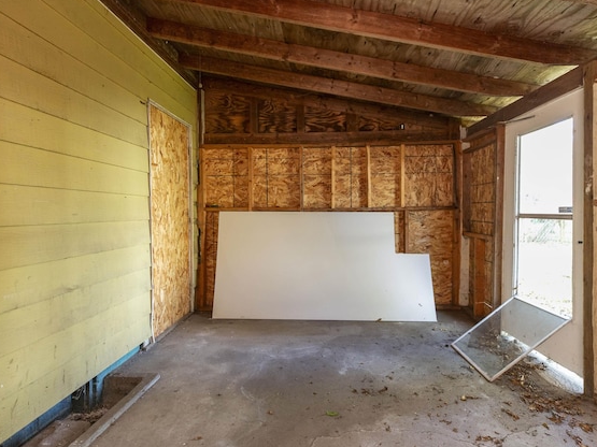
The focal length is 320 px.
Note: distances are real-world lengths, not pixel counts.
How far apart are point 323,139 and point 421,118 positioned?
4.57 feet

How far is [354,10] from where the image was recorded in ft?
8.25

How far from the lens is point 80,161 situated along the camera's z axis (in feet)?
7.77

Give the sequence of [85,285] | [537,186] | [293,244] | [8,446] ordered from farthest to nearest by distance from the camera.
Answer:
[293,244], [537,186], [85,285], [8,446]

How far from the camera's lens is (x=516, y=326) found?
3.09 m

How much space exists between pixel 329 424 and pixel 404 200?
124 inches

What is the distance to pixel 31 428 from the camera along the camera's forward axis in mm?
2123

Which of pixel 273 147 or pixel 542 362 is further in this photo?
pixel 273 147

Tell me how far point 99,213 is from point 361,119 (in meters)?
3.43

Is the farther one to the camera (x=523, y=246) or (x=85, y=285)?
(x=523, y=246)

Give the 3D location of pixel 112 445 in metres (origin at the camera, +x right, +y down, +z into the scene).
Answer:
(-1.09, 1.31, 1.96)

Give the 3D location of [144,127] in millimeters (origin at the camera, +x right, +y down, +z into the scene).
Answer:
(-1497, -944, 3216)

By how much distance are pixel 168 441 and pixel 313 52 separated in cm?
348

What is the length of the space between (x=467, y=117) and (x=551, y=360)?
3069 mm

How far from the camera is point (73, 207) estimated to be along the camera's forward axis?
2313 millimetres

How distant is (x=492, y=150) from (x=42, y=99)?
13.7ft

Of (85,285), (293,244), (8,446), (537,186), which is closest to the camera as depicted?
(8,446)

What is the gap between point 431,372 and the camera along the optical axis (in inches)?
106

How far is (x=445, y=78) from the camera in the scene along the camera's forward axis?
3.28 meters

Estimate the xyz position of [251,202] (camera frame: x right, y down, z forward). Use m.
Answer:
(-0.66, -0.30, 4.61)

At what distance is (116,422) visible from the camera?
2.16 meters

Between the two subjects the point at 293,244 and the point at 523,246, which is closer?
the point at 523,246

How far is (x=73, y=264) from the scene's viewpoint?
2.31 m
